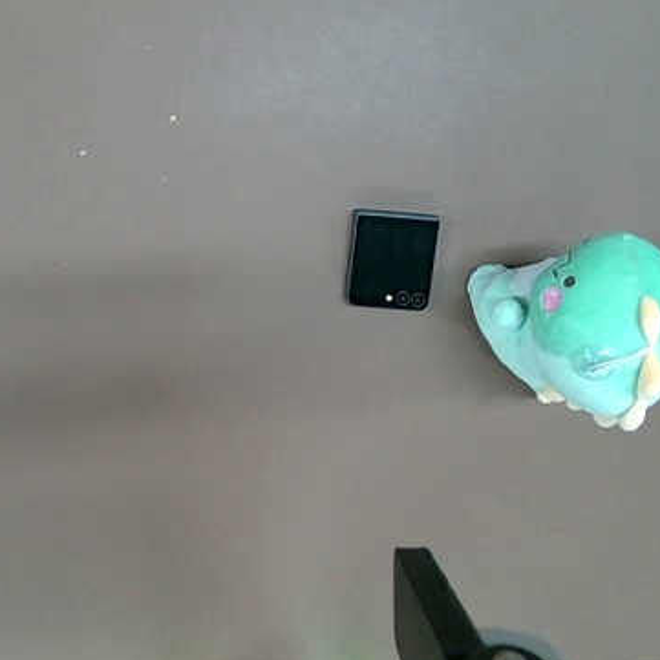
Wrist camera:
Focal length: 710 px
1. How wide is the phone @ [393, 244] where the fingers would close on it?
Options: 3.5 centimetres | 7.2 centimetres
7.2 centimetres
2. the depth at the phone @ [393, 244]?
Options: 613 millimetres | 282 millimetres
613 millimetres
